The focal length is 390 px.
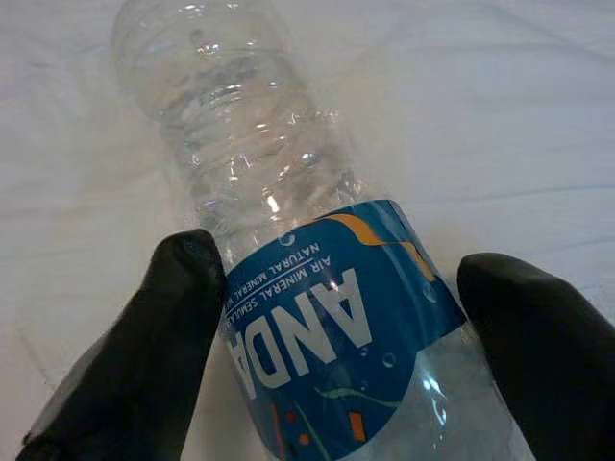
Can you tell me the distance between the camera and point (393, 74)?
0.144 m

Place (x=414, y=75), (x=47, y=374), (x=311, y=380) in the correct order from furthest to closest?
(x=414, y=75) → (x=47, y=374) → (x=311, y=380)

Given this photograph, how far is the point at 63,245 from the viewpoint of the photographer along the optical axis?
0.432 feet

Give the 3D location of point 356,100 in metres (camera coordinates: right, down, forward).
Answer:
(0.016, -0.046, 0.137)

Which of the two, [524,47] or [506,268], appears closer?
[506,268]

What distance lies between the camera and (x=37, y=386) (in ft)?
0.372

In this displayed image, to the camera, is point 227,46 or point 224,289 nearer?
point 224,289

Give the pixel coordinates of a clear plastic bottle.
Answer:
(307,288)

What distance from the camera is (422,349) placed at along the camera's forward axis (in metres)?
0.079

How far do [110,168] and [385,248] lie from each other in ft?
0.349

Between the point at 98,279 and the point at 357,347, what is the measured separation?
90 millimetres

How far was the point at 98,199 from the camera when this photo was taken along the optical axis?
137 mm

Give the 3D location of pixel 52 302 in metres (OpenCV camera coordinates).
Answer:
(-0.082, 0.023, 0.123)

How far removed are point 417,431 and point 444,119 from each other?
10.1cm

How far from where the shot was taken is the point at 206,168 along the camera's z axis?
117 millimetres

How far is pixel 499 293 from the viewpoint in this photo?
0.083m

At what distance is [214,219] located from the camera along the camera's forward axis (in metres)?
0.110

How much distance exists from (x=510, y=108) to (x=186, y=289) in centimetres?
12.3
